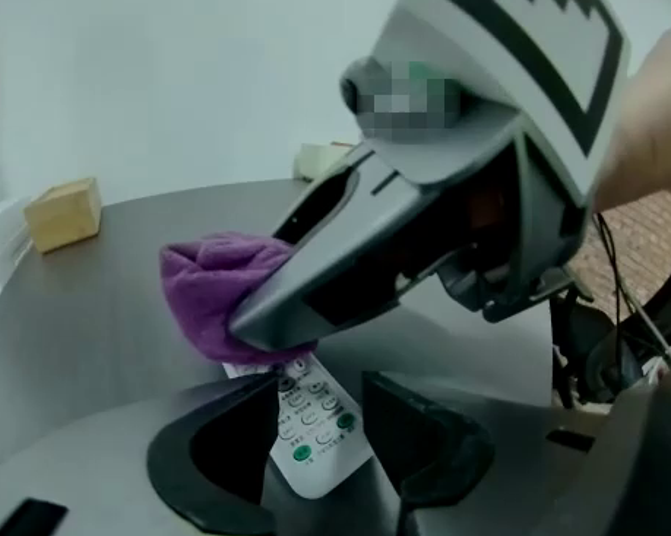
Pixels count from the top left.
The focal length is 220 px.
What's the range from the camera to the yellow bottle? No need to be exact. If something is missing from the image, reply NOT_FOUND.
NOT_FOUND
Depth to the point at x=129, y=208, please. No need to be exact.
about 0.37 m
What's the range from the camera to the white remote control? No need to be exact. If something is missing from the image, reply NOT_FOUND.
about 0.09 m
